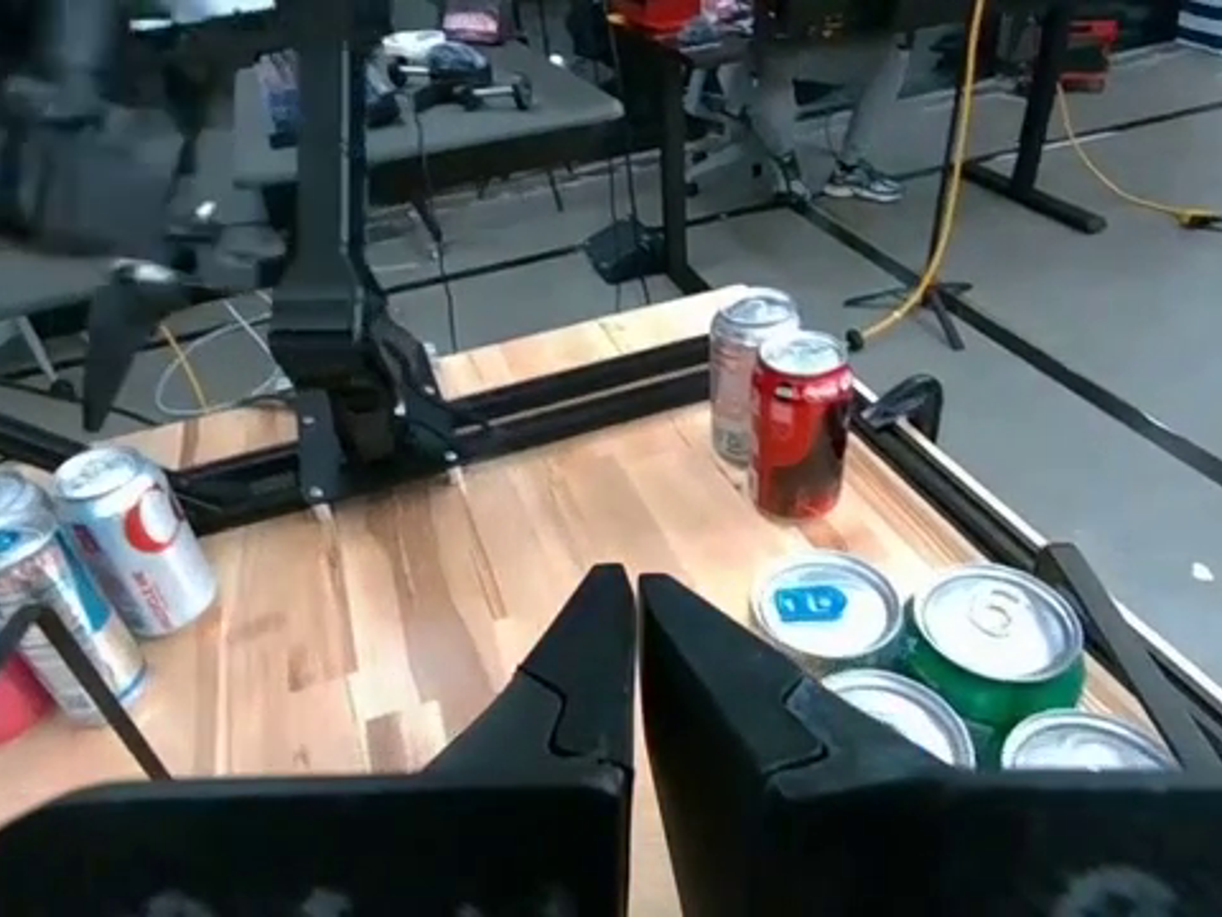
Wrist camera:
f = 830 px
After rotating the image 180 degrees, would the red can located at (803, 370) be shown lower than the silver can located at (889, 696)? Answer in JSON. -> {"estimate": "yes"}
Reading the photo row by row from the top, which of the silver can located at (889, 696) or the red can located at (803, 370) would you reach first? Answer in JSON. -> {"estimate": "the red can"}
